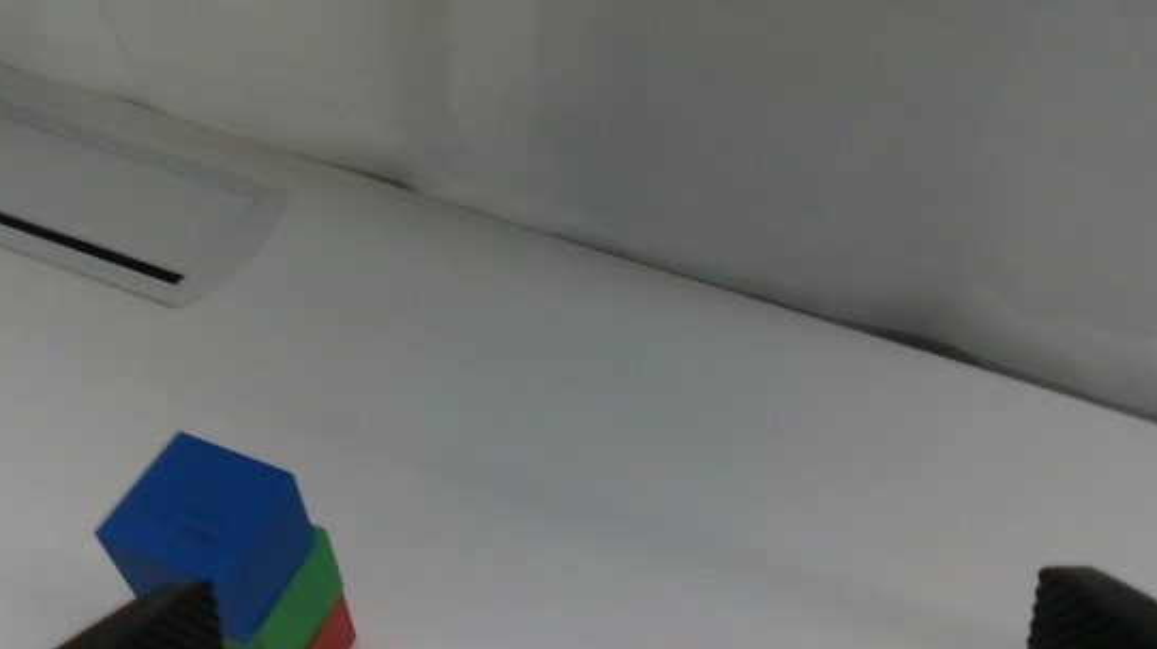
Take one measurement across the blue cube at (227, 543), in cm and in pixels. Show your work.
Real span ≈ 6.6 cm
Endpoints: (137, 483), (286, 583)
Apparent span = √((286 - 137)² + (583 - 483)²) = 179 px
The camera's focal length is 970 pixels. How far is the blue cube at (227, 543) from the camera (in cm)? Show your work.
Depth = focal length × real span / apparent span = 970 × 6.6 / 179 = 35.8 cm
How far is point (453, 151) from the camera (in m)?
0.680
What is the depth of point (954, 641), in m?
0.498
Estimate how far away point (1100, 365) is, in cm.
61.8
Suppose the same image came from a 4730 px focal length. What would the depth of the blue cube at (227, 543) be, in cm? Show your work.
Depth = focal length × real span / apparent span = 4730 × 6.6 / 179 = 174.4 cm
